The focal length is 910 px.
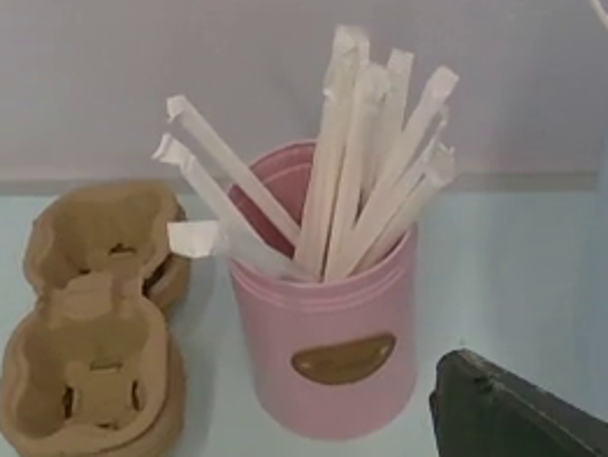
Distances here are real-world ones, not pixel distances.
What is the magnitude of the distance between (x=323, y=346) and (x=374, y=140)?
114 millimetres

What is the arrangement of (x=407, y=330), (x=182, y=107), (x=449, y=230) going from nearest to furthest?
(x=182, y=107) < (x=407, y=330) < (x=449, y=230)

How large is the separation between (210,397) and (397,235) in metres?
0.192

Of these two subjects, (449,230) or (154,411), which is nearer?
(154,411)

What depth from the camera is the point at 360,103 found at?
492 mm

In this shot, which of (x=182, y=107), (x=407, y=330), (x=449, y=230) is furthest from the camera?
(x=449, y=230)

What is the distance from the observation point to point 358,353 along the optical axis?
0.498 metres

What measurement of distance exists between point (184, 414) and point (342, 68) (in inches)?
9.75

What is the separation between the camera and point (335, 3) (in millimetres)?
619

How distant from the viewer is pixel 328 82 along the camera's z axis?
1.606 feet

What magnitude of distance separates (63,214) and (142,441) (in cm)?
19.5

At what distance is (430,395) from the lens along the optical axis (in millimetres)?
579

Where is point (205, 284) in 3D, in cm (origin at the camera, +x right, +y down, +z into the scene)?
(-7.2, 4.1, 65.7)

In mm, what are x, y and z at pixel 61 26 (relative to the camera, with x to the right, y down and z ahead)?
(-176, -146, 646)

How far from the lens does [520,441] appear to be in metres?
0.117

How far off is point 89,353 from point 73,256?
0.285 ft

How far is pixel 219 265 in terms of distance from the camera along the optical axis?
2.183ft

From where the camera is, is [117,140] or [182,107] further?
[117,140]

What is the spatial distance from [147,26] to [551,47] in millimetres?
274

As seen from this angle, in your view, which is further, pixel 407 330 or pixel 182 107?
pixel 407 330

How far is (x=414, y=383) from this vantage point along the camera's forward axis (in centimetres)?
57.5

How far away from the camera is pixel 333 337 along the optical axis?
484 mm

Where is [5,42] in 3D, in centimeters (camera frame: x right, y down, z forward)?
(-22.3, -13.9, 66.1)
